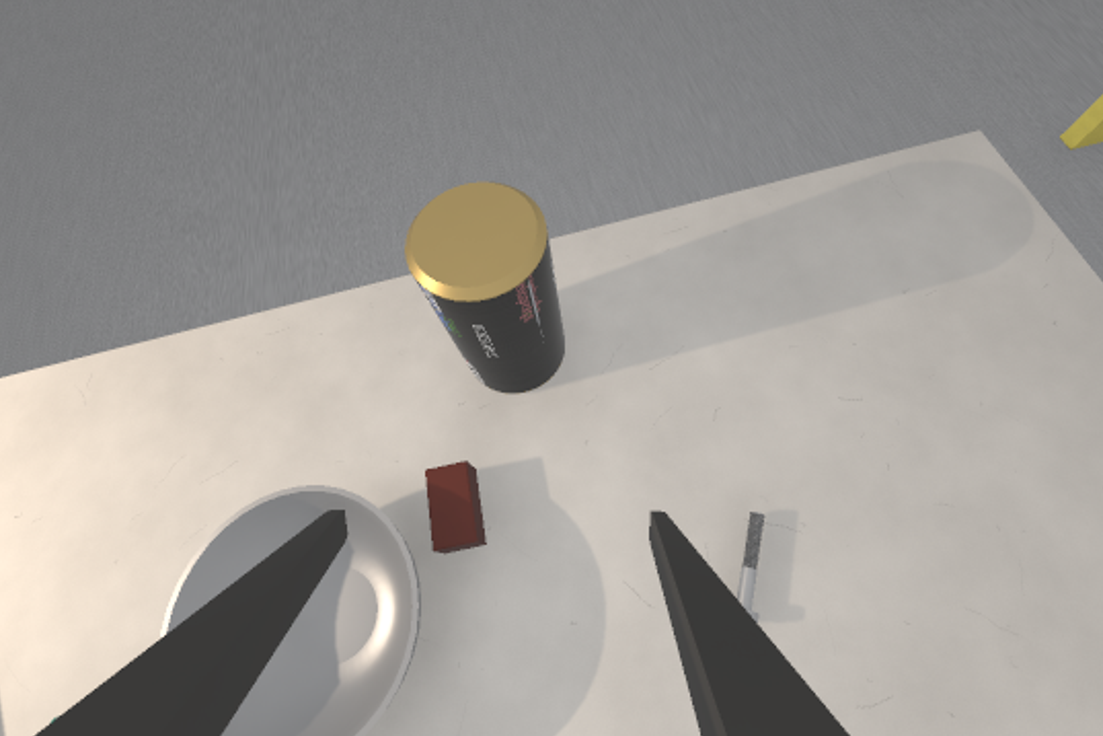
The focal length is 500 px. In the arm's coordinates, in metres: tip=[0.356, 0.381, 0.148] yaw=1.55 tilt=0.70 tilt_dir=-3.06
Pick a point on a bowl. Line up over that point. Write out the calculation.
Bowl: at (323, 644)
Spot straight below the gripper: (561, 560)
Error right in the picture ≈ -0.131 m
Error up in the picture ≈ -0.045 m
Picture right, in the arm's axes = (cos(yaw), sin(yaw)) = (cos(1.55), sin(1.55)) = (0.021, 1.000)
Picture up, in the arm's axes = (-sin(yaw), cos(yaw)) = (-1.000, 0.021)
Move = error right × picture right + error up × picture up = -0.131 × (0.021, 1.000) + (-0.045) × (-1.000, 0.021) = (0.042, -0.132) m
Goal = tip + move = (0.356, 0.381) + (0.042, -0.132) = (0.398, 0.249) m
Distance to move = √(0.042² + (-0.132)²) = 0.139 m
Lined up before the move (within 0.02 m)? 0.139 ≥ 0.02, so no
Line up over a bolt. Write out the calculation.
Bolt: at (750, 564)
Spot straight below the gripper: (561, 560)
Error right in the picture ≈ 0.101 m
Error up in the picture ≈ -0.002 m
Picture right, in the arm's axes = (cos(yaw), sin(yaw)) = (cos(1.55), sin(1.55)) = (0.021, 1.000)
Picture up, in the arm's axes = (-sin(yaw), cos(yaw)) = (-1.000, 0.021)
Move = error right × picture right + error up × picture up = 0.101 × (0.021, 1.000) + (-0.002) × (-1.000, 0.021) = (0.004, 0.101) m
Goal = tip + move = (0.356, 0.381) + (0.004, 0.101) = (0.360, 0.482) m
Distance to move = √(0.004² + 0.101²) = 0.101 m
Lined up before the move (within 0.02 m)? 0.101 ≥ 0.02, so no
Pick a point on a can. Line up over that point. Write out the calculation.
Can: at (491, 282)
Spot straight below the gripper: (561, 560)
Error right in the picture ≈ -0.021 m
Error up in the picture ≈ 0.106 m
Picture right, in the arm's axes = (cos(yaw), sin(yaw)) = (cos(1.55), sin(1.55)) = (0.021, 1.000)
Picture up, in the arm's axes = (-sin(yaw), cos(yaw)) = (-1.000, 0.021)
Move = error right × picture right + error up × picture up = -0.021 × (0.021, 1.000) + 0.106 × (-1.000, 0.021) = (-0.106, -0.019) m
Goal = tip + move = (0.356, 0.381) + (-0.106, -0.019) = (0.250, 0.362) m
Distance to move = √((-0.106)² + (-0.019)²) = 0.108 m
Lined up before the move (within 0.02 m)? 0.108 ≥ 0.02, so no
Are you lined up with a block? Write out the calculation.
Block: at (454, 508)
Spot straight below the gripper: (561, 560)
Error right in the picture ≈ -0.058 m
Error up in the picture ≈ 0.026 m
Picture right, in the arm's axes = (cos(yaw), sin(yaw)) = (cos(1.55), sin(1.55)) = (0.021, 1.000)
Picture up, in the arm's axes = (-sin(yaw), cos(yaw)) = (-1.000, 0.021)
Move = error right × picture right + error up × picture up = -0.058 × (0.021, 1.000) + 0.026 × (-1.000, 0.021) = (-0.027, -0.057) m
Goal = tip + move = (0.356, 0.381) + (-0.027, -0.057) = (0.329, 0.324) m
Distance to move = √((-0.027)² + (-0.057)²) = 0.063 m
Lined up (within 0.02 m)? 0.063 ≥ 0.02, so no
